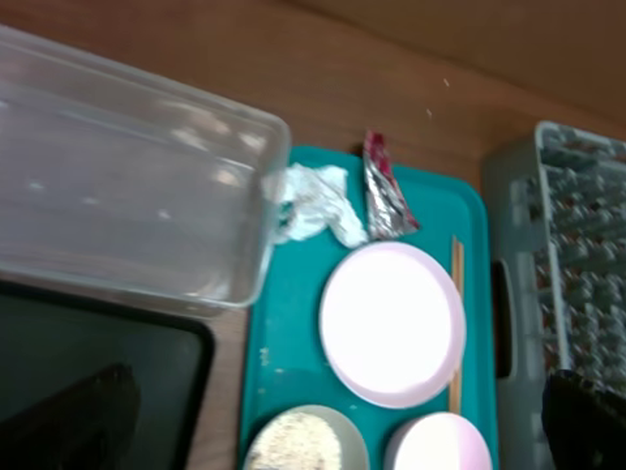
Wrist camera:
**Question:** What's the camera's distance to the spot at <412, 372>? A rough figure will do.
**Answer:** The spot at <412, 372> lies at roughly 49cm from the camera.

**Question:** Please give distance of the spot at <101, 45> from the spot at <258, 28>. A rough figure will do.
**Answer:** Measured in 3D, the distance from the spot at <101, 45> to the spot at <258, 28> is 19cm.

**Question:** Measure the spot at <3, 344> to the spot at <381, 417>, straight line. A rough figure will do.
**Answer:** The estimated distance from the spot at <381, 417> to the spot at <3, 344> is 37cm.

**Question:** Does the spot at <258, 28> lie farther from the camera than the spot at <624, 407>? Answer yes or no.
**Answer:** yes

